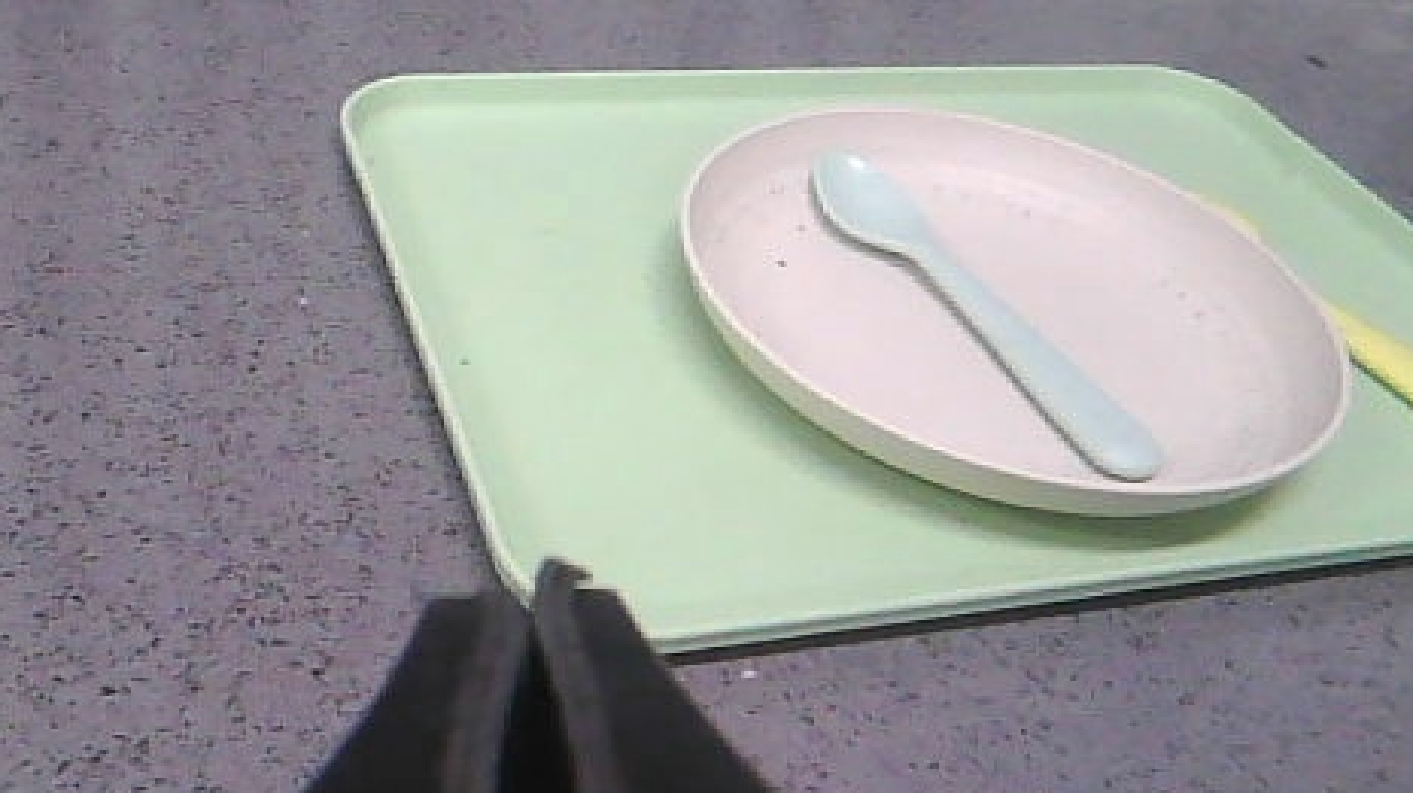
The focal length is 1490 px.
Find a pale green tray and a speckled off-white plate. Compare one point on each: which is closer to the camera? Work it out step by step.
Pale green tray: at (624, 451), depth ≈ 40.7 cm
Speckled off-white plate: at (1150, 290), depth ≈ 49.7 cm
Compare the depths: 40.7 < 49.7
Answer: pale green tray
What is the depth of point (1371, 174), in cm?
60.6
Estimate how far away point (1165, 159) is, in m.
0.588
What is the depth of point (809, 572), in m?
0.378
